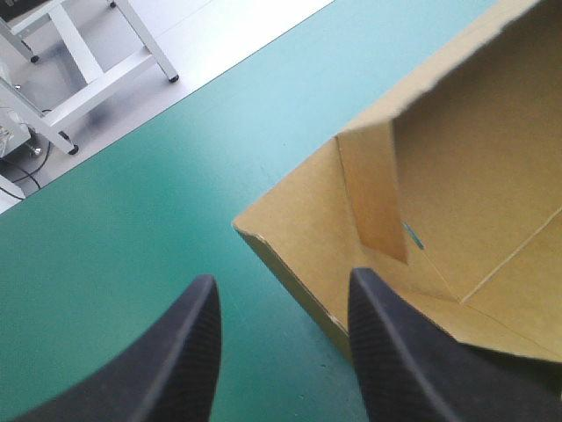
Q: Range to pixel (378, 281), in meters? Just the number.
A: 0.107
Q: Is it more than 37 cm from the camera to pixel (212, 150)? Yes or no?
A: Yes.
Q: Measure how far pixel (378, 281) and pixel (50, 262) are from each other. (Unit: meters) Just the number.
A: 0.555
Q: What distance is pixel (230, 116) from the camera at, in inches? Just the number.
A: 24.0
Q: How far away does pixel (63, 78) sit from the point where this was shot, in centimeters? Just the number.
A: 242.4
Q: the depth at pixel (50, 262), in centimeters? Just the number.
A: 55.9
